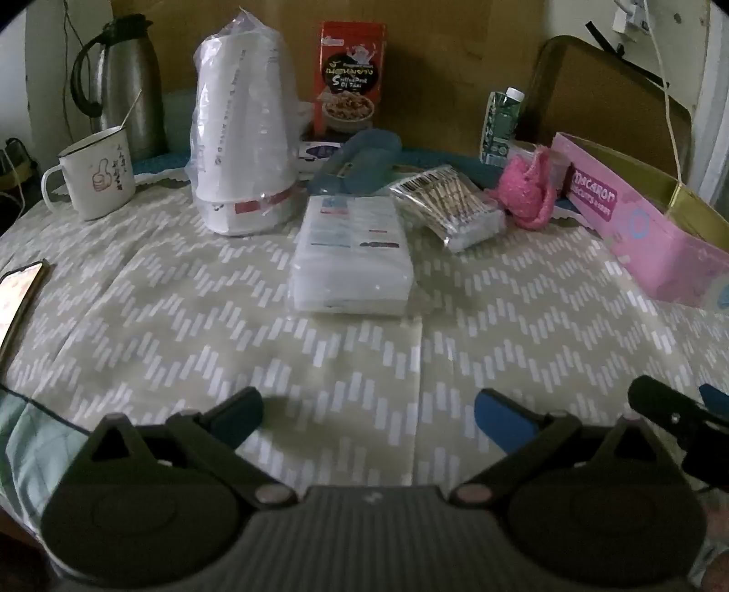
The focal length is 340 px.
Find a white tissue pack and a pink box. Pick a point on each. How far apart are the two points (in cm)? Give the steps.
White tissue pack: at (353, 266), depth ≈ 17.3 cm
Pink box: at (639, 227), depth ≈ 22.9 cm
Gap across the image ≈ 25.4 cm
Depth gap = 22.9 - 17.3 = 5.6 cm
Distance = sqrt(gap across the image^2 + depth gap^2) = sqrt(25.4^2 + 5.6^2) = 26.0 cm
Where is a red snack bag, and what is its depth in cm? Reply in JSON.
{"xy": [347, 79], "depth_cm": 34.9}
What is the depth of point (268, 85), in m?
0.19
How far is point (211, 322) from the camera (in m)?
0.17
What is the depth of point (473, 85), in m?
0.42
